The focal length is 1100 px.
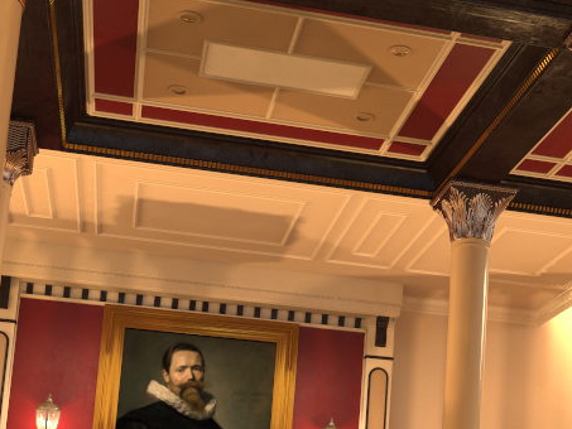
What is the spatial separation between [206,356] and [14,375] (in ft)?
7.90

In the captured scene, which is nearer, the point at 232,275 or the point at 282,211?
the point at 282,211

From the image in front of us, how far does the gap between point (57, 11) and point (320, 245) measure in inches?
230

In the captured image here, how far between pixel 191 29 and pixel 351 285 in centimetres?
650

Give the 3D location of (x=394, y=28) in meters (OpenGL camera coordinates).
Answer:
(0.78, 1.32, -8.39)

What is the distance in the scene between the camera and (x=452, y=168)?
10131mm

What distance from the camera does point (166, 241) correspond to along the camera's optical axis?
1372 centimetres

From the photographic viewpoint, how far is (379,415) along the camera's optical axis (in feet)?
47.0

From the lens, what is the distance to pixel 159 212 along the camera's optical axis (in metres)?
12.8

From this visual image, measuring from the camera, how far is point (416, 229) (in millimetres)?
12693

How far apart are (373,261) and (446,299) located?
6.10ft

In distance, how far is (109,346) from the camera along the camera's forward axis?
14132mm

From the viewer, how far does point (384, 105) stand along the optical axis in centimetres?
959

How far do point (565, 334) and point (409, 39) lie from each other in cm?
817

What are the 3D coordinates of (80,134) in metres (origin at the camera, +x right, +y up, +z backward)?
(-1.83, 0.67, -10.27)

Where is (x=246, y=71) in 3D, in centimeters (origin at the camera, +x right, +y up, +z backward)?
(-32, 111, -922)

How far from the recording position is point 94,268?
1411 cm

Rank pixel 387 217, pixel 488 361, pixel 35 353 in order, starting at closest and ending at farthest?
pixel 387 217 < pixel 35 353 < pixel 488 361

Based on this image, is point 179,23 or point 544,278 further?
point 544,278

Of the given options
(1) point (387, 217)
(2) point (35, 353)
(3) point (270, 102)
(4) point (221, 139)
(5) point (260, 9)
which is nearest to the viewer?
(5) point (260, 9)

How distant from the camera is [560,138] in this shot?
32.5 ft

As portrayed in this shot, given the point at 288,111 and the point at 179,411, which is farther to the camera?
the point at 179,411

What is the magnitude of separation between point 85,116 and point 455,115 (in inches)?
128
